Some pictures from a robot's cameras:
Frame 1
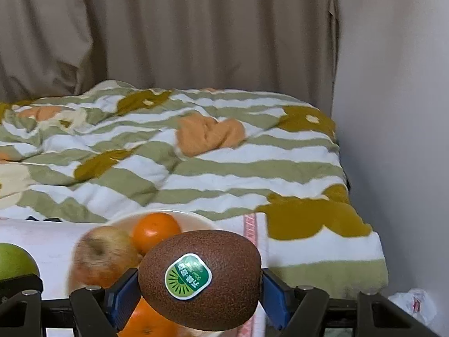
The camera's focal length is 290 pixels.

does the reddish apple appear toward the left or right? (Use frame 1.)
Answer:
left
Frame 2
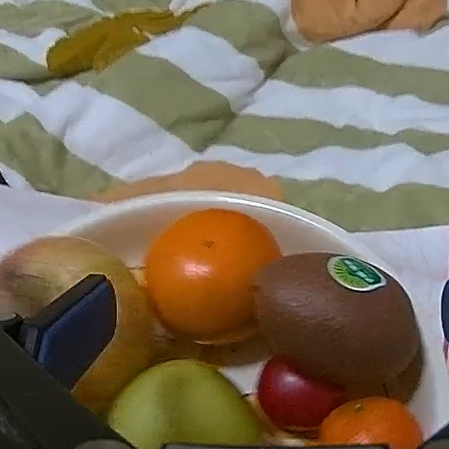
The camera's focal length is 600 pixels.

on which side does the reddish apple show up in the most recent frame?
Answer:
right
